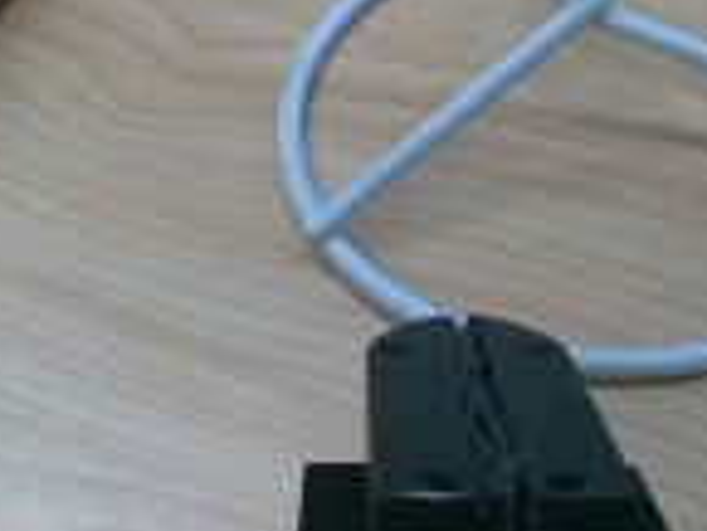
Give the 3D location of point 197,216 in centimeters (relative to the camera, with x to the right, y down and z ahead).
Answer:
(-3.2, -1.0, 22.2)

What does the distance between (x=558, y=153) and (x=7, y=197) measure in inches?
4.67

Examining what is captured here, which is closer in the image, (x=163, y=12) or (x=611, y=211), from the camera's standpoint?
(x=611, y=211)

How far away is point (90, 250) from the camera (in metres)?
0.220

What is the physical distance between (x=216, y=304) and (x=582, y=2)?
91 millimetres

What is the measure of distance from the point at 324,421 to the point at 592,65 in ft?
0.343

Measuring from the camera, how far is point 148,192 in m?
0.229

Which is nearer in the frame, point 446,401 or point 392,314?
point 446,401

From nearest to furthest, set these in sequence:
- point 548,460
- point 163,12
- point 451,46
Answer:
1. point 548,460
2. point 451,46
3. point 163,12

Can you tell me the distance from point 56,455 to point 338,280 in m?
0.062

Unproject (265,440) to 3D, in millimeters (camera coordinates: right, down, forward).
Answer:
(-15, 31, 186)

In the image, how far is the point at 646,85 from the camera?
0.758 ft

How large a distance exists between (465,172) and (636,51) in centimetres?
5.2

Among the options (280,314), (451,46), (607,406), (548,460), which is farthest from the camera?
(451,46)

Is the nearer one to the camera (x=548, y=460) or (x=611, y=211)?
(x=548, y=460)

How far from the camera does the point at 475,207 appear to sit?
0.705 feet

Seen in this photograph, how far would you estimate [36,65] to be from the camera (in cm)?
26.0

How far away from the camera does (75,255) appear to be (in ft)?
0.720

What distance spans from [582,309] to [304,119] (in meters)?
0.076

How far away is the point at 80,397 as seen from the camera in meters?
0.197

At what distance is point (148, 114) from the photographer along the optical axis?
0.244 meters

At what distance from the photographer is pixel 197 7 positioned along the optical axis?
267mm

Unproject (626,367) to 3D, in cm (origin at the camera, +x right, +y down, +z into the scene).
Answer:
(4.8, 1.8, 18.3)
